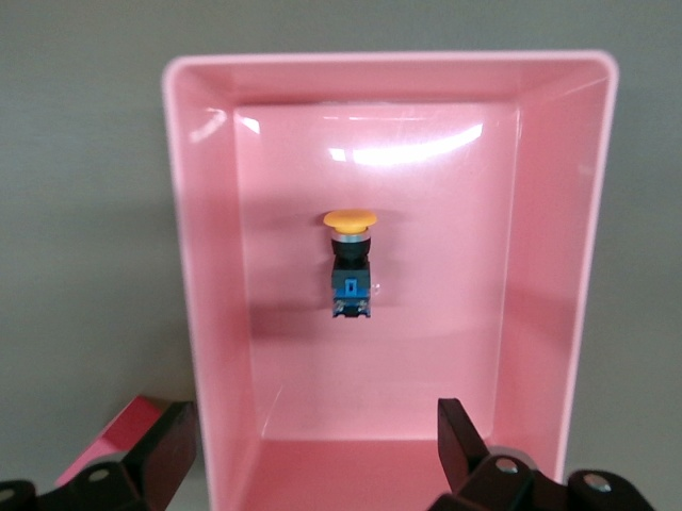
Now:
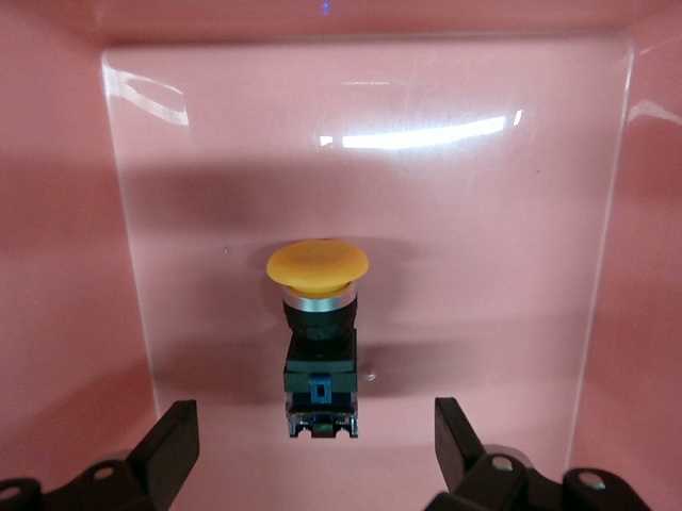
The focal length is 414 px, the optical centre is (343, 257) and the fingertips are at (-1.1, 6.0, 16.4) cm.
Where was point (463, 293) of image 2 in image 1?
[429, 243]
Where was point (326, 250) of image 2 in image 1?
[354, 213]
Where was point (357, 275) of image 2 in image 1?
[371, 222]
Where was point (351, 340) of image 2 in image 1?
[367, 264]
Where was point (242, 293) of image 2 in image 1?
[305, 242]
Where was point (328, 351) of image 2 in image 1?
[355, 266]
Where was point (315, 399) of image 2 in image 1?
[348, 292]
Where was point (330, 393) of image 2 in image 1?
[356, 288]
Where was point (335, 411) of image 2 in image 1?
[358, 300]
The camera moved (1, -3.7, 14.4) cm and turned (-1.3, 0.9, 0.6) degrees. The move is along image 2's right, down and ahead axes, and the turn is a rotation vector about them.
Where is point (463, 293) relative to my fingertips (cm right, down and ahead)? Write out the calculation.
In image 1: (429, 243)
Lens distortion: small
Corrected for the turn = (429, 243) rotated by (1.3, -0.9, -0.6) degrees = (422, 233)
Disparity in y = 233 - 293 = -60 px
Pixels from centre = 233 - 257 = -24 px
Depth = (focal length · move down - pixels from centre · move ahead) / disparity = (414 · (-3.7) - (-24) · 14.4) / (-60) = (-1531.8 - (-345.6)) / (-60) = -1186.2 / (-60) = 19.8 cm
Right of the camera = (x - centre x) · depth / focal length = (463 - 343) · 19.8 / 414 = 5.7 cm
Down from the camera = (y - centre y) · depth / focal length = (293 - 257) · 19.8 / 414 = 1.7 cm
From the fingertips = (right, down, depth) - fingertips = (5.7, 1.7, 19.8) - (-1.1, 6.0, 16.4) = (6.8, -4.3, 3.4) cm
Between the fingers? no
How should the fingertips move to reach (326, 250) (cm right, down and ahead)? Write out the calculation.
In image 1: (354, 213)
Lens distortion: small
Corrected for the turn = (354, 213) rotated by (1.3, -0.9, -0.6) degrees = (347, 203)
Disparity in y = 203 - 250 = -47 px
Pixels from centre = 203 - 257 = -54 px
Depth = (focal length · move down - pixels from centre · move ahead) / disparity = (414 · (-3.7) - (-54) · 14.4) / (-47) = (-1531.8 - (-777.6)) / (-47) = -754.2 / (-47) = 16.0 cm
Right of the camera = (x - centre x) · depth / focal length = (326 - 343) · 16.0 / 414 = -0.7 cm
Down from the camera = (y - centre y) · depth / focal length = (250 - 257) · 16.0 / 414 = -0.3 cm
From the fingertips = (right, down, depth) - fingertips = (-0.7, -0.3, 16.0) - (-1.1, 6.0, 16.4) = (0.4, -6.3, -0.4) cm
Between the fingers? no
